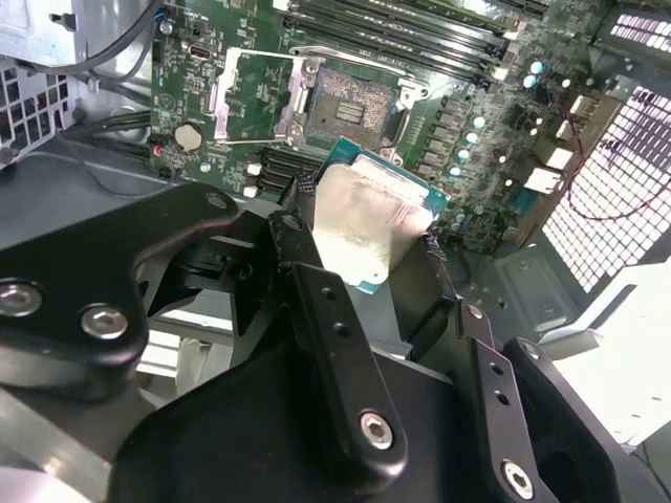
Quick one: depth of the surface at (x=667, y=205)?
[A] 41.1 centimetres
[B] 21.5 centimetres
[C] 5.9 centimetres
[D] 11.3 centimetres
B
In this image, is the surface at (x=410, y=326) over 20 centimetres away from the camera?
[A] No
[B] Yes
A
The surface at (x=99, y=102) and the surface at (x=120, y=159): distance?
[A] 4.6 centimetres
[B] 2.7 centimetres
A
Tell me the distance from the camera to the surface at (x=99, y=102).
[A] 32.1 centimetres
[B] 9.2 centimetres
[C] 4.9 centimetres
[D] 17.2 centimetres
A
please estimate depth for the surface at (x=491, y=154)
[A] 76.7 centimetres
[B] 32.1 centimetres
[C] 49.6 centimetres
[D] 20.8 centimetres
B
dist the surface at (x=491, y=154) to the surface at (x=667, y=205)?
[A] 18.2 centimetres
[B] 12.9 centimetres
B
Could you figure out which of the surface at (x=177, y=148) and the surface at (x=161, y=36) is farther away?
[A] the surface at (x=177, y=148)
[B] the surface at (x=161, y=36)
A
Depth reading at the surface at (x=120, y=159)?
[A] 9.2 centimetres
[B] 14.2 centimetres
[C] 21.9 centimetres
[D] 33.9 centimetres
D
